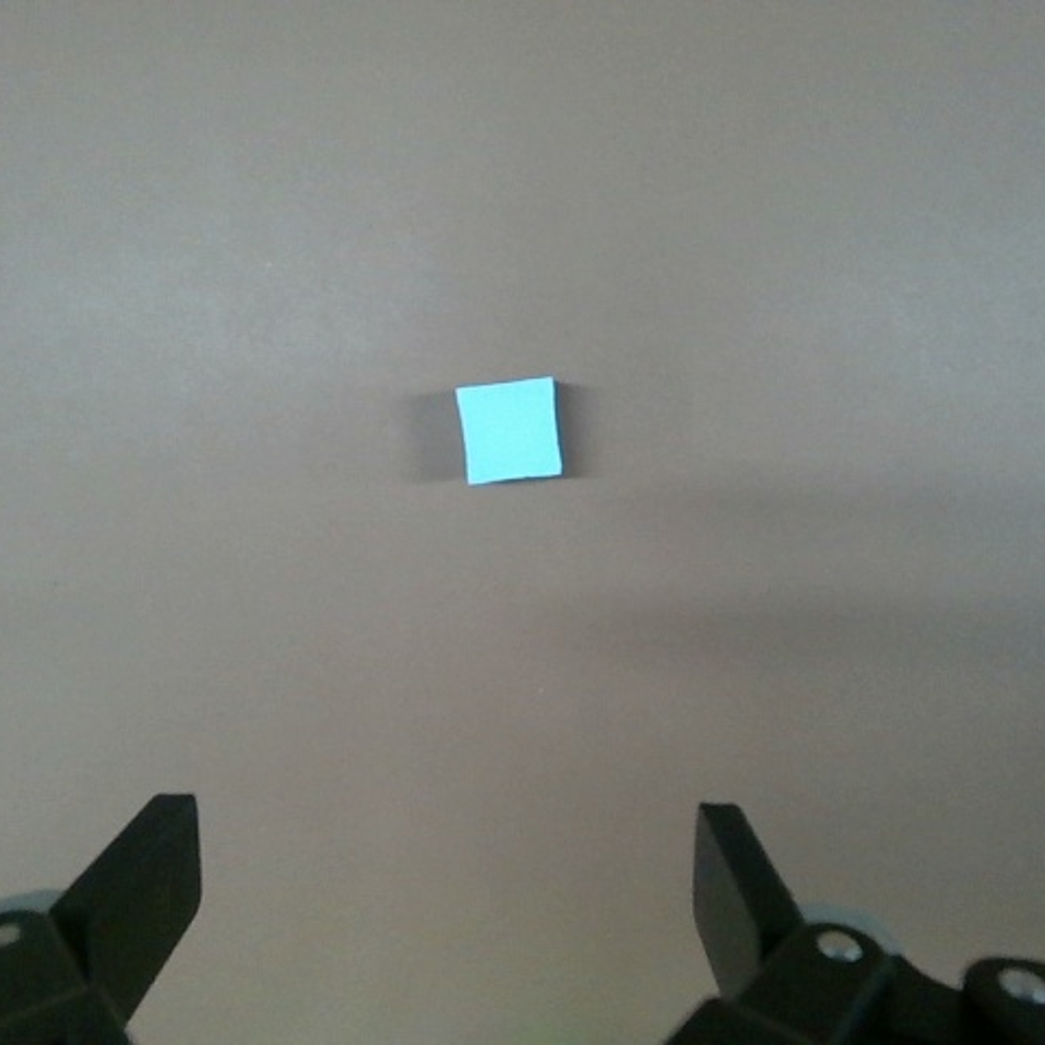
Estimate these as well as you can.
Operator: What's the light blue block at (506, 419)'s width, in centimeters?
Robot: 5.8 cm
